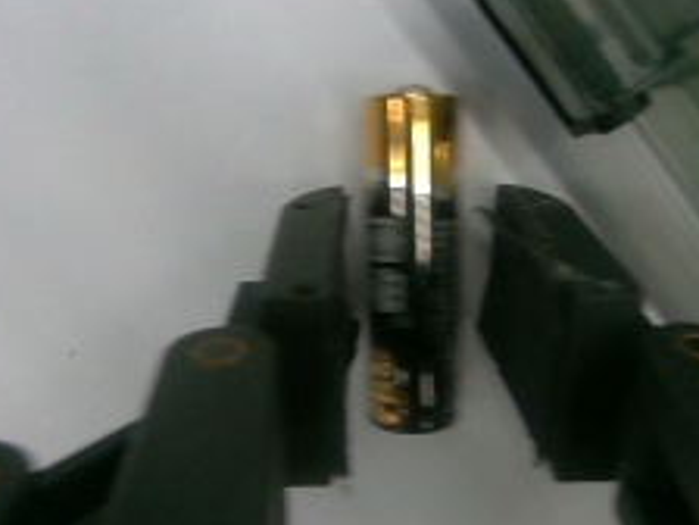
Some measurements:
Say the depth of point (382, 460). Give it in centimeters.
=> 11.4
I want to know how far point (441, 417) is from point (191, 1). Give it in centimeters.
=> 7.3
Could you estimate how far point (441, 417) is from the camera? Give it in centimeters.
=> 9.1
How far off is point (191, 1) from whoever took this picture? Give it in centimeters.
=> 10.6
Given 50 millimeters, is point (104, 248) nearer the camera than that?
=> no
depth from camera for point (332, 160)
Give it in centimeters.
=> 10.7
